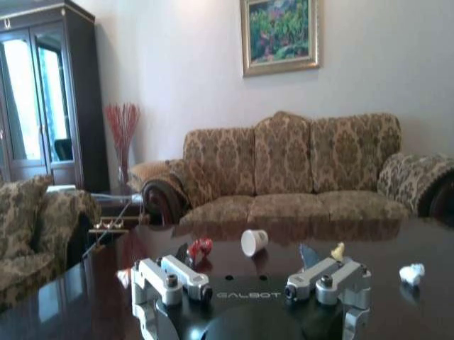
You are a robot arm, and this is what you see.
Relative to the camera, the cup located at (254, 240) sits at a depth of 89.3 cm.
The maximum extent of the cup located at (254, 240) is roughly 10.8 cm.
